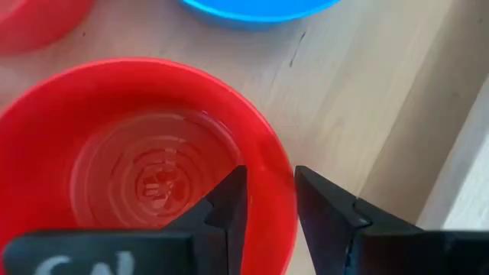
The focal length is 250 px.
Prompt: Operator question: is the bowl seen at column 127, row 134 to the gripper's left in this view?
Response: Yes.

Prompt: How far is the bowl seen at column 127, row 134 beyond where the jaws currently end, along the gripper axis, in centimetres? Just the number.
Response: 2.8

